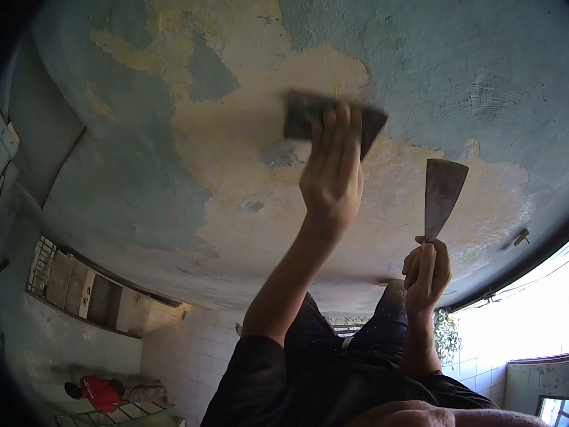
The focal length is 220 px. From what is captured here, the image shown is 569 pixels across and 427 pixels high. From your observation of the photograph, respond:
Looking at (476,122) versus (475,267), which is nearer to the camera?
(476,122)

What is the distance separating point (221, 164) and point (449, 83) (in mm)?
331

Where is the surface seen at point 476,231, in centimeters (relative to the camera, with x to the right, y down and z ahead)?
(49.3, 4.6, 40.3)

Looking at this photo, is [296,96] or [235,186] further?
[235,186]

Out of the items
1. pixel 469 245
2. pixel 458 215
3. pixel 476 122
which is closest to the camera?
pixel 476 122

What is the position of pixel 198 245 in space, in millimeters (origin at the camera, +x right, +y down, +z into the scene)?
(-268, 97, 637)

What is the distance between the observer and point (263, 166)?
322mm

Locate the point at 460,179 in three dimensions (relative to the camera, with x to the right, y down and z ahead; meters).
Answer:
(0.232, -0.047, 0.219)

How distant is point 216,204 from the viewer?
0.424 m

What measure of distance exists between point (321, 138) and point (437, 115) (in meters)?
0.150

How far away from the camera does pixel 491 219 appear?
34.6 cm

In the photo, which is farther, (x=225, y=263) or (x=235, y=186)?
(x=225, y=263)

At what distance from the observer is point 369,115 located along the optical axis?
0.716ft

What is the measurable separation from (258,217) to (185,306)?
297.4cm

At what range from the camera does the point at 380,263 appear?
2.095 ft

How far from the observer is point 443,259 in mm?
241

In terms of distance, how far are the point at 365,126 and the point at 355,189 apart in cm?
7.4

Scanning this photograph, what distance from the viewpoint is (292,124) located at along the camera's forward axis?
252mm

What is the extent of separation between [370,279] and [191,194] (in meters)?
0.717

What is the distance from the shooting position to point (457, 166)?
0.214 meters

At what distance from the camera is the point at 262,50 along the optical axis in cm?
17.4

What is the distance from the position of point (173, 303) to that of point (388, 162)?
3.442m

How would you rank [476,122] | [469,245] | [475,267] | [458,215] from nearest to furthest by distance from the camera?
1. [476,122]
2. [458,215]
3. [469,245]
4. [475,267]
